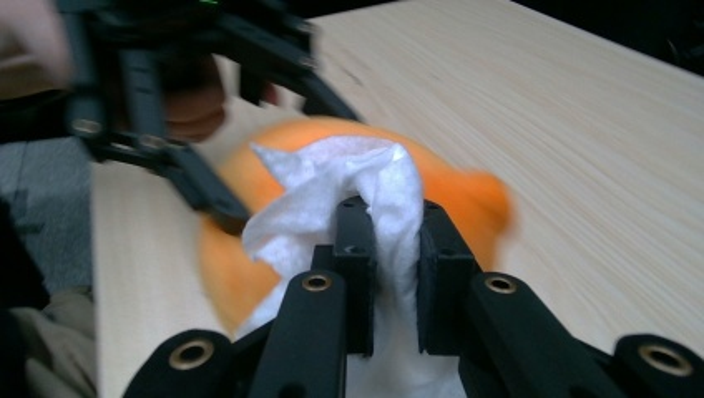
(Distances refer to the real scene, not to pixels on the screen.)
Measure how far point column 83, row 125 and point column 19, row 198 are from each other. Round it.
57 in.
Need depth of point column 19, row 198 from the camera. Round it.
46 in.
From the camera's point of view, which is nearer: point column 107, row 178 or point column 462, row 67?
Point column 107, row 178.
Is point column 206, row 305 or is point column 83, row 125 the farther one from the camera?
Point column 206, row 305.
Which object lies further away from the lens, point column 560, row 249 or point column 306, row 188?
Point column 560, row 249.
